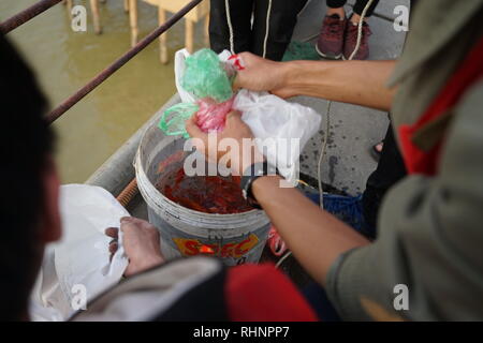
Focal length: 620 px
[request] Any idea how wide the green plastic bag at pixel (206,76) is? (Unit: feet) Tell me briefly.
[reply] roughly 0.4 feet
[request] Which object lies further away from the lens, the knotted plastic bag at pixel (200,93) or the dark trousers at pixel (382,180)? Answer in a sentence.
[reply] The farther one is the dark trousers.
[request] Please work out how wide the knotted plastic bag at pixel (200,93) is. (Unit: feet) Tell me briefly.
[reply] Something like 0.4 feet.
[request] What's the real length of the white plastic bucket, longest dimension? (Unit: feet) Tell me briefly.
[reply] 1.3 feet, roughly.
